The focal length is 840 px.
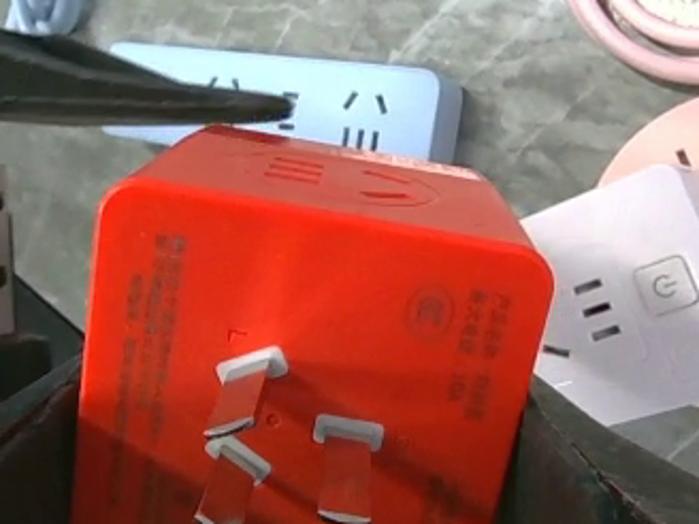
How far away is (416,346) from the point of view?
11.0cm

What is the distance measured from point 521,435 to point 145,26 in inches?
13.95

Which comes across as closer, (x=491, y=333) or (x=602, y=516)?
(x=602, y=516)

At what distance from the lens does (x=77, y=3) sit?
42.4cm

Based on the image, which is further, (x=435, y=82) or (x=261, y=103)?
(x=435, y=82)

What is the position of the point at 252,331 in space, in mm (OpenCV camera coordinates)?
(-13, 9, 110)

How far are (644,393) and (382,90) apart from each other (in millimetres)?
155

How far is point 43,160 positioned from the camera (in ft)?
1.498

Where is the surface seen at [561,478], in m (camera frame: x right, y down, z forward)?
(0.023, 0.024, 0.092)

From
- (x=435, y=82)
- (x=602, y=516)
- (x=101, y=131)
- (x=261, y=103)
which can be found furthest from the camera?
(x=101, y=131)

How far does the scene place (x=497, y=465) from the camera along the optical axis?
11.5cm

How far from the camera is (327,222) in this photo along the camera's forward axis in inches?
4.18

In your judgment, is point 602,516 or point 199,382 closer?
point 602,516

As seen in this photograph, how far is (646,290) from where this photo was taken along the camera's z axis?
0.691ft

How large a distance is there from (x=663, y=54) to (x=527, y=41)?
0.170 feet

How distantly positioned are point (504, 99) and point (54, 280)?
26.9 cm

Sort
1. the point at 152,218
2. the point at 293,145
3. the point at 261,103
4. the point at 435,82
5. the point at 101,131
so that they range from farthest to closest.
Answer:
1. the point at 101,131
2. the point at 435,82
3. the point at 261,103
4. the point at 293,145
5. the point at 152,218

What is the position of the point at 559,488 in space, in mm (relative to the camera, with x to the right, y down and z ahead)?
(23, 25, 93)

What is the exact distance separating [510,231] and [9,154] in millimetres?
420

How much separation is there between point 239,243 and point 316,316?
14 mm

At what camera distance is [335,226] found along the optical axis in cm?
10.6

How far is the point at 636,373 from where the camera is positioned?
0.701 feet

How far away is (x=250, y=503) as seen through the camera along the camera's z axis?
0.379 ft
